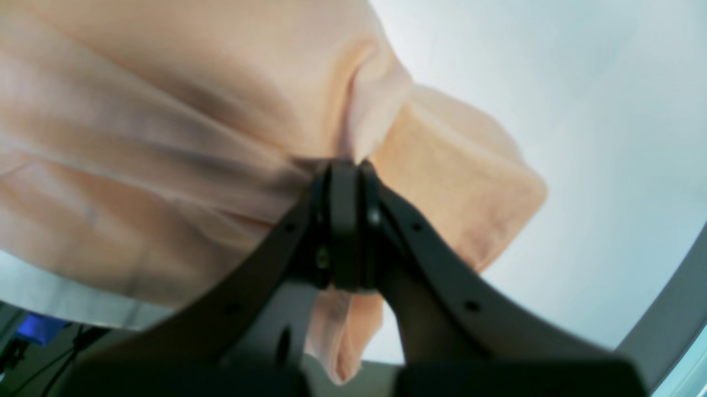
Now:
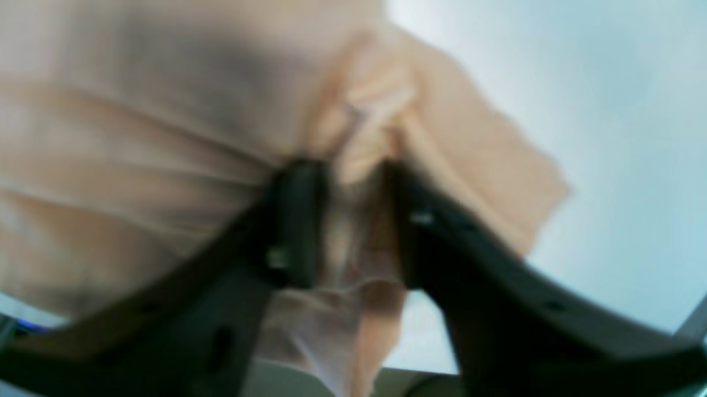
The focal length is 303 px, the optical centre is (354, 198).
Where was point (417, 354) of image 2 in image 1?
[392, 349]
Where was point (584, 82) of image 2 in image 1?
[499, 128]
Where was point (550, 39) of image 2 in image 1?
[472, 100]
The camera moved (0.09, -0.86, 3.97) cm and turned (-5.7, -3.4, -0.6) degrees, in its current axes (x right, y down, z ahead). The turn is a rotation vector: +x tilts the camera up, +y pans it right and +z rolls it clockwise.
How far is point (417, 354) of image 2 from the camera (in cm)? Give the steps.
In image 1: (392, 349)
Lens distortion: small
With the camera's turn undone = (392, 349) rotated by (5.7, 3.4, 0.6) degrees = (407, 315)
Parallax in y = 315 − 354 = -39 px
Pixels from centre = 315 − 198 = 117 px
Depth = (focal length × move down − pixels from centre × move ahead) / parallax = (303 × (-0.86) − 117 × 3.97) / (-39) = (-260.58 − 464.49) / (-39) = -725.07 / (-39) = 18.6 cm
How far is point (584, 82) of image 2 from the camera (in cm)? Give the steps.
In image 1: (499, 128)
Lens distortion: small
With the camera's turn undone = (499, 128) rotated by (5.7, 3.4, 0.6) degrees = (527, 94)
Parallax in x = 527 − 584 = -57 px
Pixels from centre = 527 − 354 = 173 px
Depth = (focal length × move right − pixels from centre × move ahead) / parallax = (303 × 0.09 − 173 × 3.97) / (-57) = (27.27 − 686.81) / (-57) = -659.54 / (-57) = 11.6 cm
